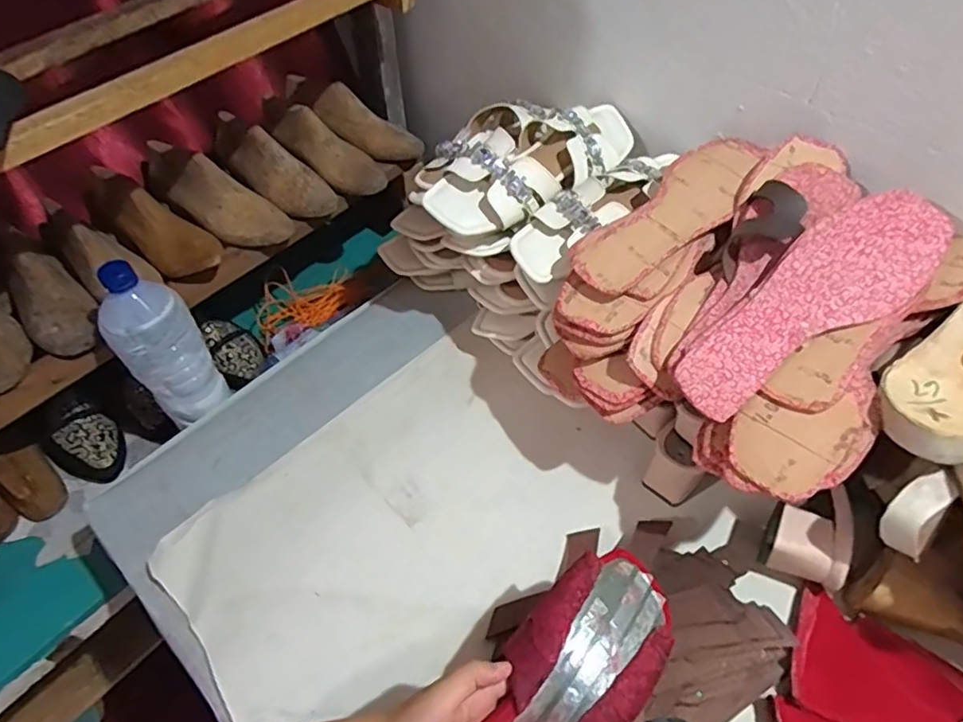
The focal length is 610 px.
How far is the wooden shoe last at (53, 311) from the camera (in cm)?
67.7
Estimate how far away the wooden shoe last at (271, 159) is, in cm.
83.6
